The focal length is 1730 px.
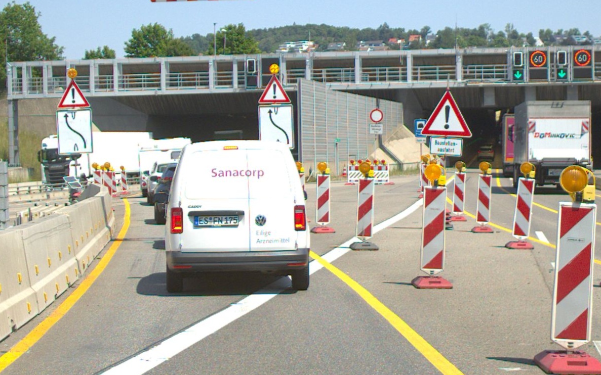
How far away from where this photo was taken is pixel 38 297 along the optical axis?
17.1m

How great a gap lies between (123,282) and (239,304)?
14.4 ft

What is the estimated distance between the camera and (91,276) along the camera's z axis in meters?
23.2

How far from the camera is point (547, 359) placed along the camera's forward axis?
1346 cm

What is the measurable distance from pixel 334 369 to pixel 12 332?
3.32 metres

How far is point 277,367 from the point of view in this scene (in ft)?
43.3

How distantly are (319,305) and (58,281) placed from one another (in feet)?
9.45

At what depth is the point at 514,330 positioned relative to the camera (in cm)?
1620

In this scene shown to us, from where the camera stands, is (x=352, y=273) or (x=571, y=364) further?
(x=352, y=273)

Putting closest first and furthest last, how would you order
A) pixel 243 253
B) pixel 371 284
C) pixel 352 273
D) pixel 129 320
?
1. pixel 129 320
2. pixel 243 253
3. pixel 371 284
4. pixel 352 273

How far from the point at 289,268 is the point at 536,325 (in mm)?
4052

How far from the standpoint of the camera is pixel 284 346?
14624 mm

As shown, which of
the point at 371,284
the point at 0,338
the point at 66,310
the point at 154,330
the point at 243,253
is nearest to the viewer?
the point at 0,338

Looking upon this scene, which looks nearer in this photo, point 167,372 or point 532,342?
point 167,372

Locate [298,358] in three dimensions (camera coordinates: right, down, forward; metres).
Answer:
(-0.02, 1.36, 13.81)

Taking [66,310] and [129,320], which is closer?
[129,320]

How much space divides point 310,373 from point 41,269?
229 inches

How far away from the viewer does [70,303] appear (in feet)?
63.9

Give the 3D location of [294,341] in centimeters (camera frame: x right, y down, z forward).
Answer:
(-5, 133, 1510)

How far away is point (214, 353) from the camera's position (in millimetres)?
14129

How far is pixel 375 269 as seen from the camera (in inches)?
972

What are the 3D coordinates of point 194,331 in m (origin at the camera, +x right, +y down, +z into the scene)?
(-0.97, 1.31, 15.80)

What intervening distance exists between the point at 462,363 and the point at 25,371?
11.0ft
